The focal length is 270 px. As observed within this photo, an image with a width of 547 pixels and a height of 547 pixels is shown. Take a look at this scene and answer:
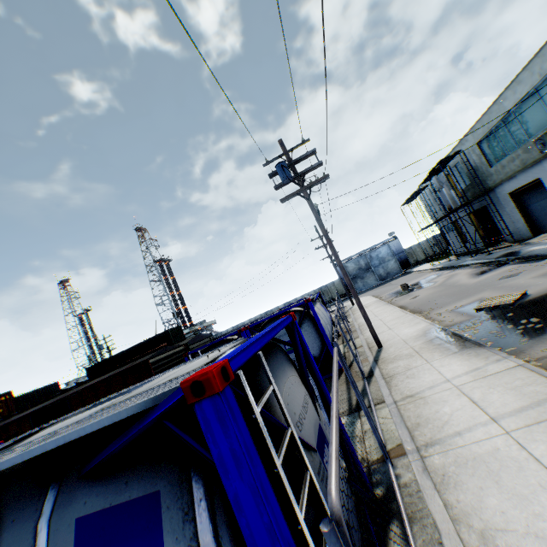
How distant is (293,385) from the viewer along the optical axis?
9.95 ft

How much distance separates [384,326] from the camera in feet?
47.6

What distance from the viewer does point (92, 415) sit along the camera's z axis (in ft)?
8.46

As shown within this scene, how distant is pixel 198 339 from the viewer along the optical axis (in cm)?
1766

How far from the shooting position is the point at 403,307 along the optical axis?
59.4 feet

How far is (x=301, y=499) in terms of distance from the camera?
1.86m

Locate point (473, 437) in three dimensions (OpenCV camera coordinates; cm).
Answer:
(323, 265, 442)

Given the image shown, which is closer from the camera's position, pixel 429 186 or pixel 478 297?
pixel 478 297

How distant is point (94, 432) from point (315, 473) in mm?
2056

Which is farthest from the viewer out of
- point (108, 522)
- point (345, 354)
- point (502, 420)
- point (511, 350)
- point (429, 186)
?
point (429, 186)

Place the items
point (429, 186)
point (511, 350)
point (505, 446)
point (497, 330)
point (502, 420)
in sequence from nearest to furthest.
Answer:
point (505, 446) < point (502, 420) < point (511, 350) < point (497, 330) < point (429, 186)

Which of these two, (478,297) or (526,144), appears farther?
(526,144)

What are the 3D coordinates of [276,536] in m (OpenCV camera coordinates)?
(0.02, 1.38, 1.44)

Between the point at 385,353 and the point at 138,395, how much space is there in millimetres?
9582

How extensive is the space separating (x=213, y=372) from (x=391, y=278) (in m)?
49.2

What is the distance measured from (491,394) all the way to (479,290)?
10766 millimetres

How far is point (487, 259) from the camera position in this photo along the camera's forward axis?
20.7 metres

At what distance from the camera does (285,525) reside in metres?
1.54

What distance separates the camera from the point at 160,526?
5.76ft

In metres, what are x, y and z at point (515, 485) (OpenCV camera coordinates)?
(3.00, 2.61, 3.38)

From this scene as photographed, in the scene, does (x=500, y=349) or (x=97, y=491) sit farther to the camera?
(x=500, y=349)

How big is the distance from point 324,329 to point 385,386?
135 inches

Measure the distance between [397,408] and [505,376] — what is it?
2243 millimetres
